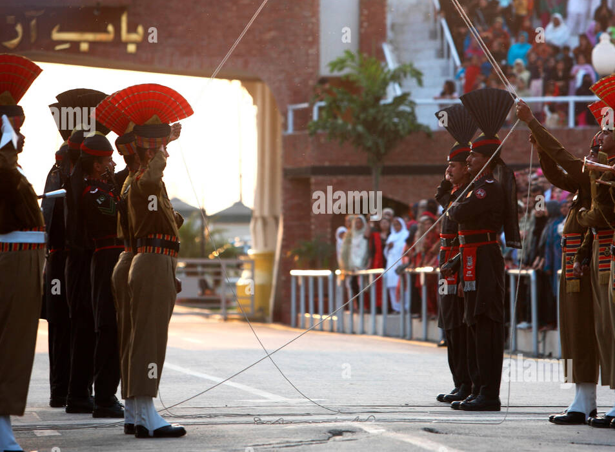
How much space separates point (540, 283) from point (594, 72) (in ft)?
35.2

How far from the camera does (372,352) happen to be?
1604cm

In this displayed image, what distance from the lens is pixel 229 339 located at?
19.5 meters

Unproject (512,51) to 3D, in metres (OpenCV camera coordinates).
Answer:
(3.92, -3.33, 25.05)

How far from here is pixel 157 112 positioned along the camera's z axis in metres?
7.94

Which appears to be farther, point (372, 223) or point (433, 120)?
point (433, 120)

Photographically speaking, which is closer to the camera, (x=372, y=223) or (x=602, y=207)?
(x=602, y=207)

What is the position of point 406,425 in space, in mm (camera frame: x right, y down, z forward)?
(613, 1236, 8134)

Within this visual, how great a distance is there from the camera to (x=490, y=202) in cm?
950

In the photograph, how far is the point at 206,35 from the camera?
28.8 meters

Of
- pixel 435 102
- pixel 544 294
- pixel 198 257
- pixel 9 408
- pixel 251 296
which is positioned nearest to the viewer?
pixel 9 408

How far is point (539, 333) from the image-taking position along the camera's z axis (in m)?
15.6

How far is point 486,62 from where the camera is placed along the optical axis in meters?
24.5

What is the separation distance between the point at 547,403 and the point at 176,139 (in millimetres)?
3548

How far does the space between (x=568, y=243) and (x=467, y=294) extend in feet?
3.40

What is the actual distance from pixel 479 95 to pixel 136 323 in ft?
11.2

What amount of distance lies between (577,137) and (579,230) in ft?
58.4

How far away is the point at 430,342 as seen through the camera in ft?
61.4

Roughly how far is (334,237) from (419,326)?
9381mm

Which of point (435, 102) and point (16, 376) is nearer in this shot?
point (16, 376)

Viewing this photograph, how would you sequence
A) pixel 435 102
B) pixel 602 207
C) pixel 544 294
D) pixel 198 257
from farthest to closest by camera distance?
pixel 198 257, pixel 435 102, pixel 544 294, pixel 602 207

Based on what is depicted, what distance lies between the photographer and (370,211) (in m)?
24.9

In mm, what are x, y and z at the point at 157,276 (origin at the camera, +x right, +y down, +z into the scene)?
(-889, 297, 7830)
